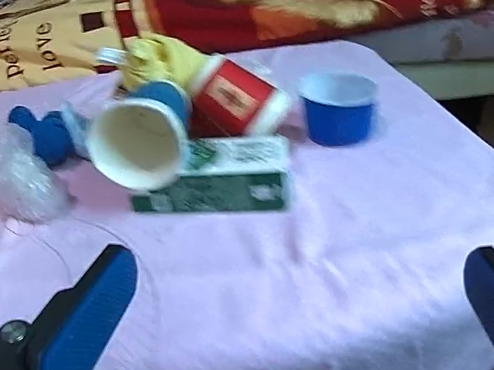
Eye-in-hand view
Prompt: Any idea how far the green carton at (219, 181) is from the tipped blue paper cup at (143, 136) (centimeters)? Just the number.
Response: 6.6

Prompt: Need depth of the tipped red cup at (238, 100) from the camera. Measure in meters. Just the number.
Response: 0.335

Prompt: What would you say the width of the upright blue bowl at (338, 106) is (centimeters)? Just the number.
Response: 6.9

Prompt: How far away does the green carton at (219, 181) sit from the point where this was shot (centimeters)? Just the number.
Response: 28.7

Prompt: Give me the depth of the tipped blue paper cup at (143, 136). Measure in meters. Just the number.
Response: 0.266

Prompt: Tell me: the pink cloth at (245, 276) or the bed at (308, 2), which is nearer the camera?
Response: pink cloth

